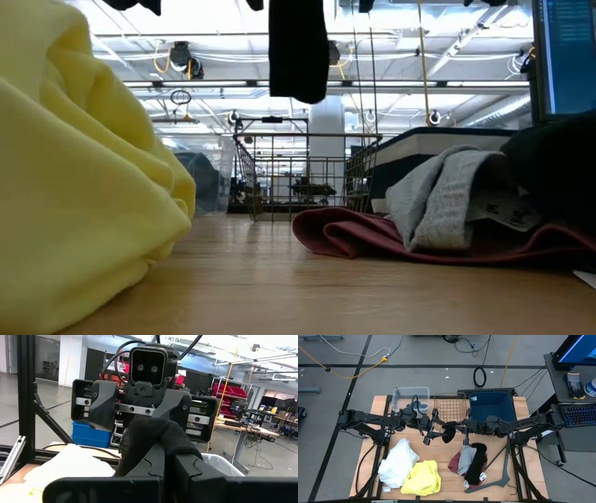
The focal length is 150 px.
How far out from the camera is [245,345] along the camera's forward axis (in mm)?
4287

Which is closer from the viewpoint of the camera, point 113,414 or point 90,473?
point 113,414

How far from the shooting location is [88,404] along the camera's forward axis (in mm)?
198

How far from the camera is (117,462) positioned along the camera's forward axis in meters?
0.627

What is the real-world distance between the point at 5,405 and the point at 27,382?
3900mm

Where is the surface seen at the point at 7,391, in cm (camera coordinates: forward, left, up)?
(414.5, 396.0, 77.8)

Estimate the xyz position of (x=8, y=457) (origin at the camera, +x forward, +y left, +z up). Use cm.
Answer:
(47.2, 44.7, -11.9)

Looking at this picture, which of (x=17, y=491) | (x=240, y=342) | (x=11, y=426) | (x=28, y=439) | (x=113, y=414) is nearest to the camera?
(x=113, y=414)

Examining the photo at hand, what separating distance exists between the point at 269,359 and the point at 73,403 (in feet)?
19.721

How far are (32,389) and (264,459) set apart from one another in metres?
4.214

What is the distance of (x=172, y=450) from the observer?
8.3cm

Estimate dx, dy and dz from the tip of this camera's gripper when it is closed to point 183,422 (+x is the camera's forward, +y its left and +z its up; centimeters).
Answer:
(6.3, -2.8, 1.5)

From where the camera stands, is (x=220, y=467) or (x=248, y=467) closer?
(x=220, y=467)

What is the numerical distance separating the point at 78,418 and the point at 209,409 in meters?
0.174

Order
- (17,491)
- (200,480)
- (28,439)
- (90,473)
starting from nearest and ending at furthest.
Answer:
1. (200,480)
2. (17,491)
3. (90,473)
4. (28,439)

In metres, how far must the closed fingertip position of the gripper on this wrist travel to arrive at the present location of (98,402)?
0.085

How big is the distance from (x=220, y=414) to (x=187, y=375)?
6.993 feet

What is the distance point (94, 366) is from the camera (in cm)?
394.1

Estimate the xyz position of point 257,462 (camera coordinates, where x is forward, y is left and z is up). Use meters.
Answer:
(3.122, -2.266, -0.898)

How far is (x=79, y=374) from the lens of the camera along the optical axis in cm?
497.3

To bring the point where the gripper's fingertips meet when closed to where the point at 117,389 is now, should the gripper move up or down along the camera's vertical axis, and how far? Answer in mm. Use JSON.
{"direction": "up", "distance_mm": 55}

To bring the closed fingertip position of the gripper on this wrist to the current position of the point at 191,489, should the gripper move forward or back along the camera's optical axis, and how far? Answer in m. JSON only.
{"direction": "back", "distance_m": 0.052}

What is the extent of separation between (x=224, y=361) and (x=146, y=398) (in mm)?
5655

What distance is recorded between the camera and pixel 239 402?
4.632m

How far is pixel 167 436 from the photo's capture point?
99mm

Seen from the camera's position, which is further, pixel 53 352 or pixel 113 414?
pixel 53 352

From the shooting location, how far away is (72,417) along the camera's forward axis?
0.202 metres
